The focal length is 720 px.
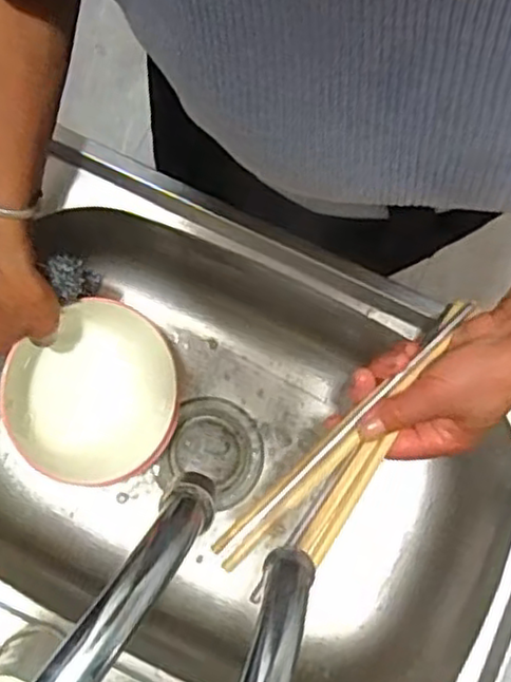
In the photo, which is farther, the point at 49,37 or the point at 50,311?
the point at 50,311

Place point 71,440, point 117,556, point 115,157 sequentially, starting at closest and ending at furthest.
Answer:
point 115,157 → point 71,440 → point 117,556

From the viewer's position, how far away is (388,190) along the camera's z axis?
0.326 meters

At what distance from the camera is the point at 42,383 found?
62.1 cm

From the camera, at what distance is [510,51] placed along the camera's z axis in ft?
0.881

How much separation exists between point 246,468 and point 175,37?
0.499 metres

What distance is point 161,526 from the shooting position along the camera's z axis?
277 mm

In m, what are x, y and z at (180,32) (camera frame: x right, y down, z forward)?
(-0.031, -0.128, 0.289)

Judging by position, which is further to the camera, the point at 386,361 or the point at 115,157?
the point at 115,157

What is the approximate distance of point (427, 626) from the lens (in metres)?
0.632

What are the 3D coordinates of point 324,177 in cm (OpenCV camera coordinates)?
(3.0, -7.3, 32.4)

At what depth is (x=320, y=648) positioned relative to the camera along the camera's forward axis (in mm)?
691

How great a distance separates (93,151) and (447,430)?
33.9 centimetres

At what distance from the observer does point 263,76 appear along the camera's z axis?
0.289 meters

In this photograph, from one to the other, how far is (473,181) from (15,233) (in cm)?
30.5

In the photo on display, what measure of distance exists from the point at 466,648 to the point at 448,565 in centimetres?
9.1

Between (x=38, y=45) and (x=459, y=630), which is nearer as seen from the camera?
(x=38, y=45)

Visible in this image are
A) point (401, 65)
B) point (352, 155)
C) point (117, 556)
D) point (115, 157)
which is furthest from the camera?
point (117, 556)

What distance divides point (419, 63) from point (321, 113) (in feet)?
0.139

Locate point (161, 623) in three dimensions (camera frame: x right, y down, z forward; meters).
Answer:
(-0.086, 0.252, 0.649)

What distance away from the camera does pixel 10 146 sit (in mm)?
459

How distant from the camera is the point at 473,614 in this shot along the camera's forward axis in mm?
594

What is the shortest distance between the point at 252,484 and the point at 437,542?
0.578ft
